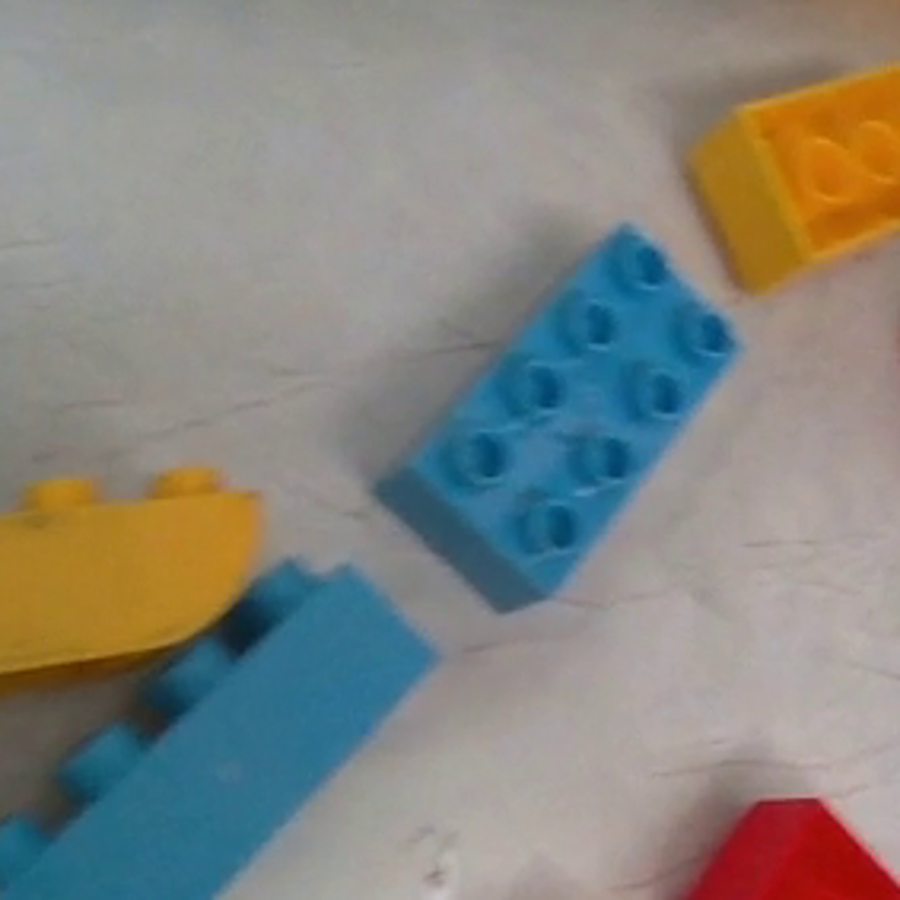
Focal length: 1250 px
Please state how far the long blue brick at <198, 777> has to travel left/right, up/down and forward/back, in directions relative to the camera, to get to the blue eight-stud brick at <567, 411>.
right: 0.045m, up: 0.053m and forward: 0.049m

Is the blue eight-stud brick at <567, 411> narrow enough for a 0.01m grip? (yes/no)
no

